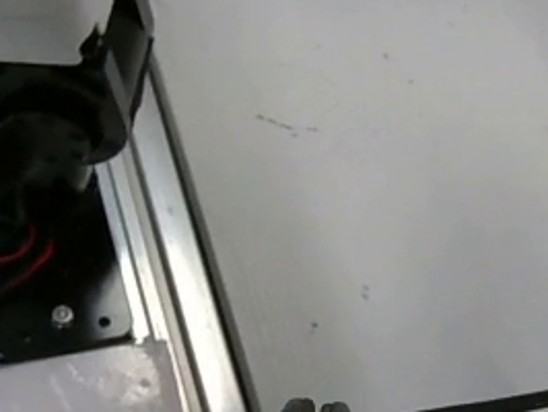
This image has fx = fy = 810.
(1) From the camera's point of view, which is nearer: the surface at 511,147 or the surface at 101,295? Tell me briefly.
Solution: The surface at 101,295.
(2) From the camera's point of view, which is nearer: the surface at 404,69 or the surface at 305,239? Tell me briefly.
Solution: The surface at 305,239.
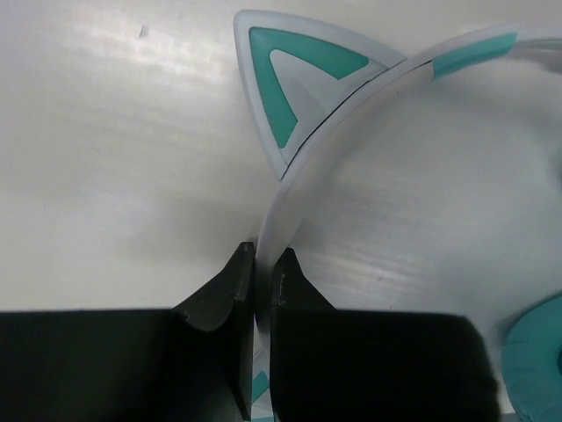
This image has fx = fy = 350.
(3) From the camera's point of view, which is nearer: the surface at 304,121 or the surface at 452,182? Tell me briefly.
Solution: The surface at 304,121.
(4) From the camera's point of view, which is nearer: the surface at 54,404 or the surface at 444,269? Tell me briefly.
Solution: The surface at 54,404.
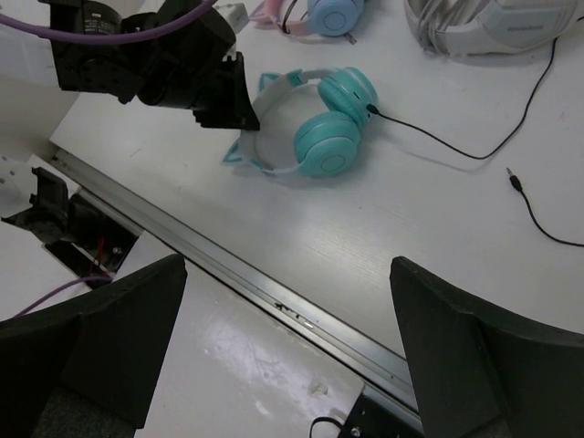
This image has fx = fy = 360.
(5) From the camera's point of view, which is nearer: the surface at 182,379 or the surface at 140,151? Tell me briefly.
Solution: The surface at 182,379.
(6) From the camera's point of view, which is nearer: the surface at 109,331 or the surface at 282,26? Tell me briefly.
Solution: The surface at 109,331.
